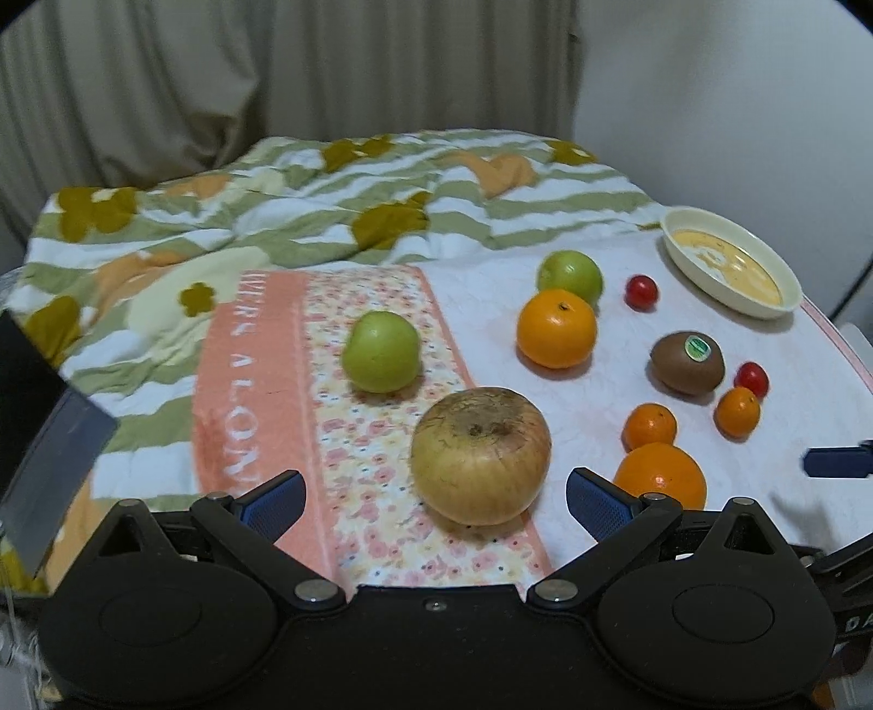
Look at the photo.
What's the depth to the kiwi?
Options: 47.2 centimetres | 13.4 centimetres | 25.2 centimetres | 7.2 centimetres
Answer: 25.2 centimetres
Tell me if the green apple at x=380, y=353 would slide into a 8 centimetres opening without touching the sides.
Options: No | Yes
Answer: Yes
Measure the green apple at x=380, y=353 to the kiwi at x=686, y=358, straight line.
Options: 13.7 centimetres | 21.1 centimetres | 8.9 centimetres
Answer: 21.1 centimetres
